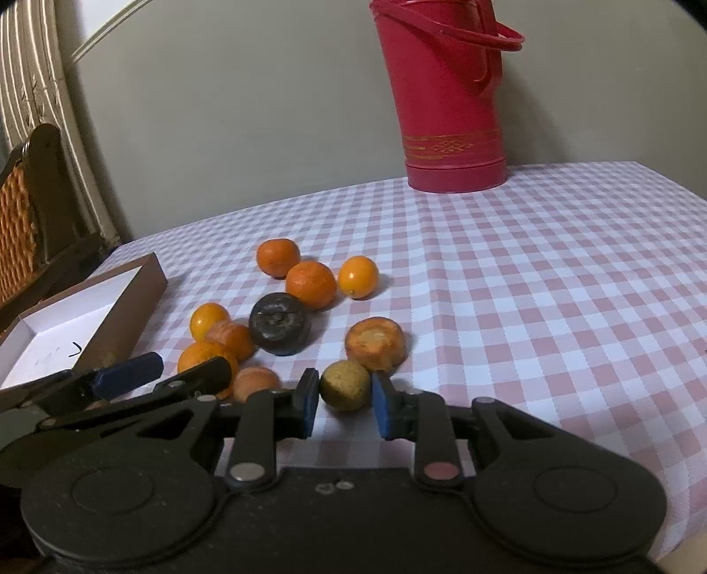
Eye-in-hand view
The width across the dark fruit located at (281, 321) works out to 4.1 centimeters.
Looking through the camera, the pink-and-white checked cloth is about 20.0 centimeters away.
The scene depth at the dark fruit located at (281, 321) is 21.0 centimeters.
